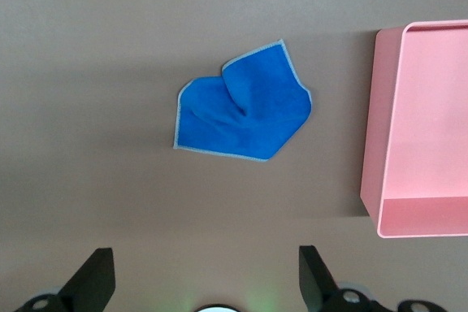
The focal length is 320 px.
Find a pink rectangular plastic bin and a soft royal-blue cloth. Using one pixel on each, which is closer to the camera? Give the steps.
Pink rectangular plastic bin: at (424, 188), depth: about 57.2 cm
Soft royal-blue cloth: at (241, 113), depth: about 50.0 cm
Comparison: 50.0 < 57.2
Answer: soft royal-blue cloth
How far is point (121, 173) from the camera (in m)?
0.579
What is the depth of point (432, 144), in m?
0.542
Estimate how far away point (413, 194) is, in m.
0.576
